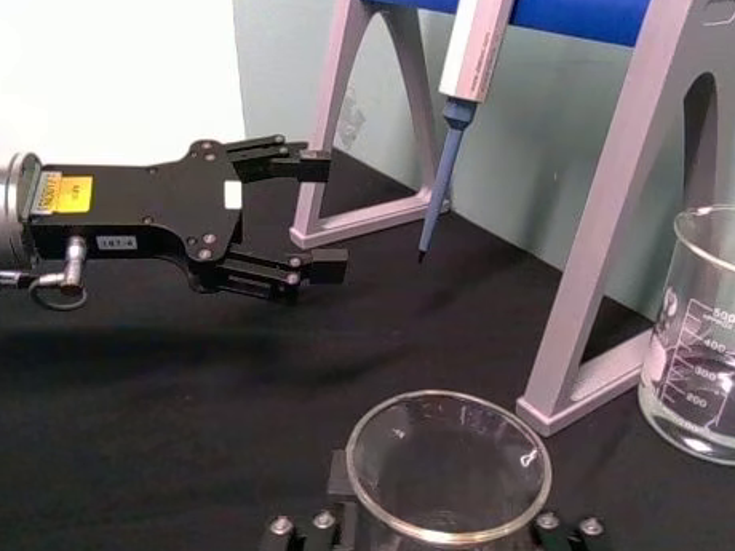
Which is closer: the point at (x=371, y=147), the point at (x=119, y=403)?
the point at (x=119, y=403)
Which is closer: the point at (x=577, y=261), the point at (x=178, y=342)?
the point at (x=577, y=261)
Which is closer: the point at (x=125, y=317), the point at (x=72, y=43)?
the point at (x=125, y=317)
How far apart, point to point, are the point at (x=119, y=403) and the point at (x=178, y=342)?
roughly 0.063 m
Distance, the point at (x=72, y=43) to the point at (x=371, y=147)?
roughly 0.481 m
